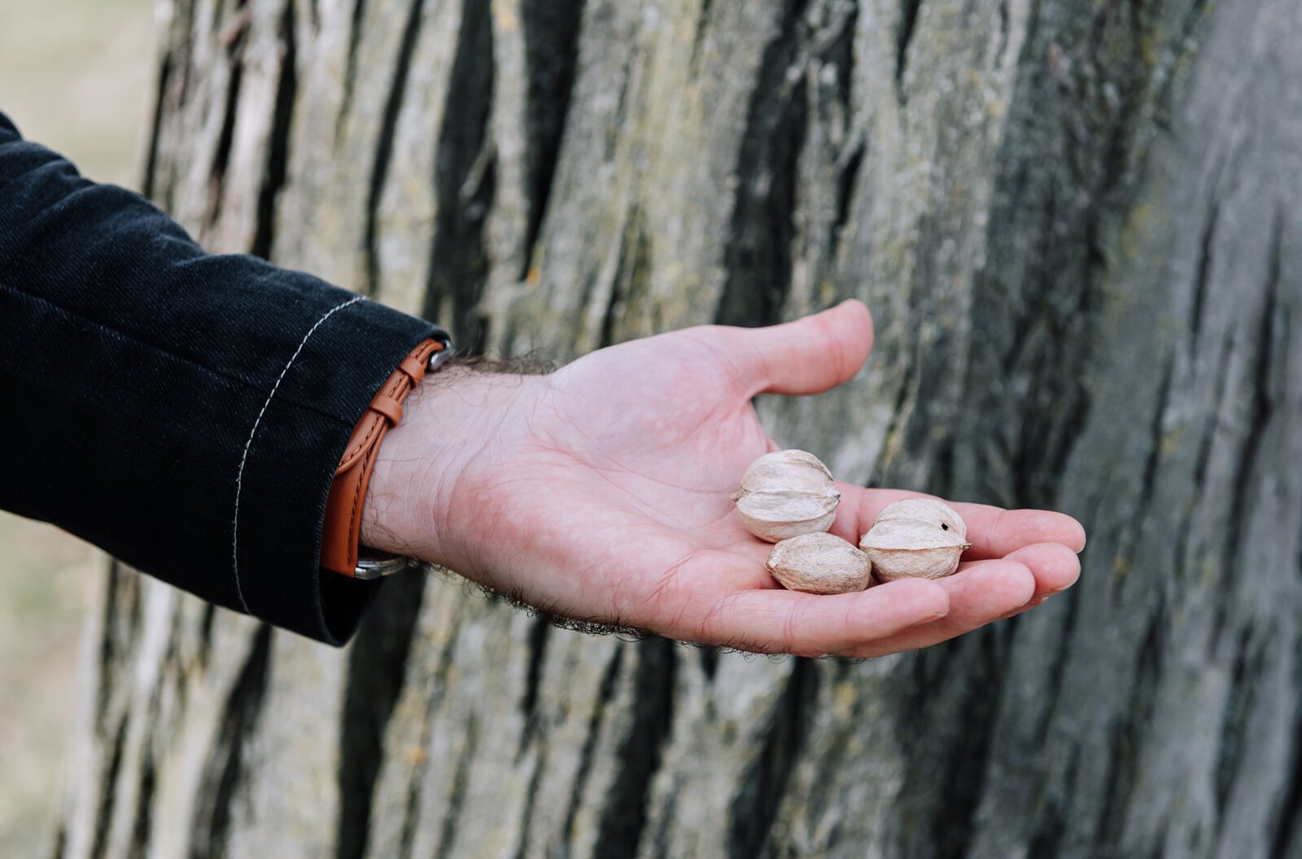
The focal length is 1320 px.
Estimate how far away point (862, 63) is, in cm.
42.8
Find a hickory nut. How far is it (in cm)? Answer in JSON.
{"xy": [819, 565], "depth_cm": 36.1}
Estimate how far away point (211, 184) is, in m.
0.493
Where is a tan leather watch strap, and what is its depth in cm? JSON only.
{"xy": [364, 460], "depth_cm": 36.3}
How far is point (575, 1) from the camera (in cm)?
45.0
